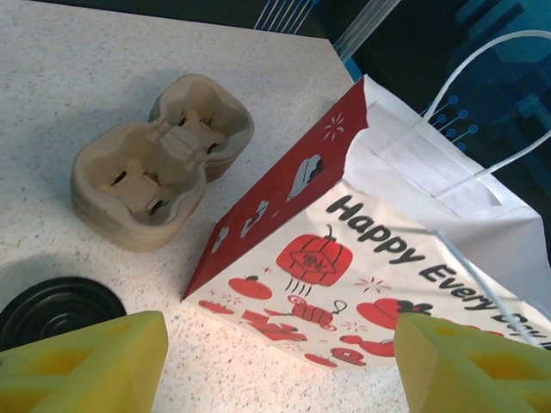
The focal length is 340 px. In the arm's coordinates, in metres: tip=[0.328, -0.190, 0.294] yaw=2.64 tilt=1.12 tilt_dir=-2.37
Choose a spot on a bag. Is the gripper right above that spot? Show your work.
Bag: pixel (325, 251)
Spot straight below the gripper: (117, 386)
Error right in the image ≈ 0.079 m
Error up in the image ≈ 0.071 m
Image right, in the arm's axes = (cos(yaw), sin(yaw)) = (cos(2.64), sin(2.64)) = (-0.877, 0.481)
Image up, in the arm's axes = (-sin(yaw), cos(yaw)) = (-0.481, -0.877)
Move = error right · image right + error up · image up = 0.079 · (-0.877, 0.481) + 0.071 · (-0.481, -0.877) = (-0.103, -0.024) m
New position = tip + move = (0.328, -0.190) + (-0.103, -0.024) = (0.225, -0.214) m
Length of the move = √((-0.103)² + (-0.024)²) = 0.106 m
Lined up (within 0.02 m)? 0.106 ≥ 0.02, so no
